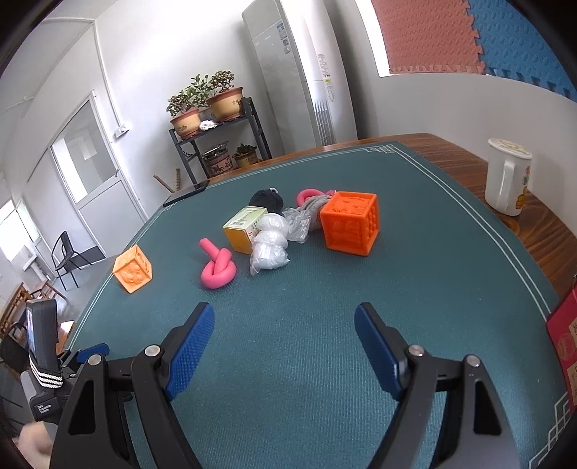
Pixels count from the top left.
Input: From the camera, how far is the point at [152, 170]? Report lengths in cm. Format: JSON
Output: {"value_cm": 176.5}
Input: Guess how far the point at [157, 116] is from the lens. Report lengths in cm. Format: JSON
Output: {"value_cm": 145.7}
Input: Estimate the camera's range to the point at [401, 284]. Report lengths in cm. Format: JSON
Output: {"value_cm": 19.3}
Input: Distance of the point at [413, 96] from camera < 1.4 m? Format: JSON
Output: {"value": true}
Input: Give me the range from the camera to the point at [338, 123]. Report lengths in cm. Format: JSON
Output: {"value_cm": 113.0}
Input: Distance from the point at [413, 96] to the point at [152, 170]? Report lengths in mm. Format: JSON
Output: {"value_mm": 2110}
